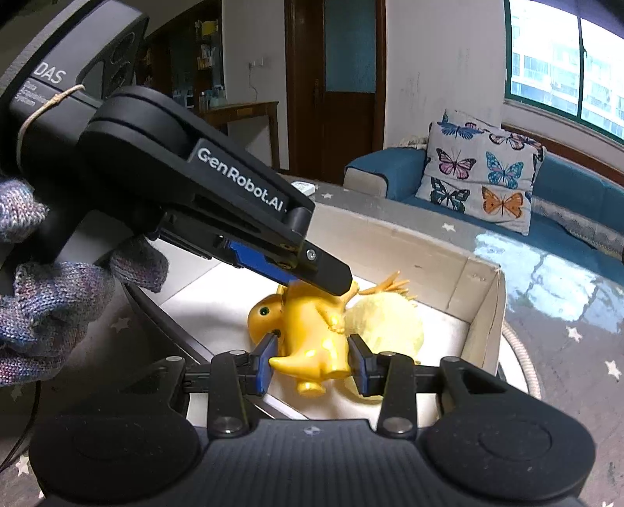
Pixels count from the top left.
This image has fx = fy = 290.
How much is the distance from the point near (386, 323) to the point near (312, 332)? Roughly is fine.

7 cm

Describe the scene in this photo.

A black gripper reaches into an open, light-coloured box holding a shiny yellow toy figure and a paler yellow rounded item. The box rests on a grey surface with a star pattern, and a gloved hand is at the left. Behind it are a sofa with a patterned cushion, a window and a wooden door in a living room.

I need to know: is the point near (386, 323) over 40 cm from the camera?

no

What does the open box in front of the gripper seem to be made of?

Cardboard

is the surface at (528, 175) further away than 270 cm from cam

no

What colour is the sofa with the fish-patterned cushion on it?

It's blue, but the cushion has butterflies, not fish.

Please give distance of the surface at (336, 317) from the surface at (371, 93). Roughly is fine.

218 cm

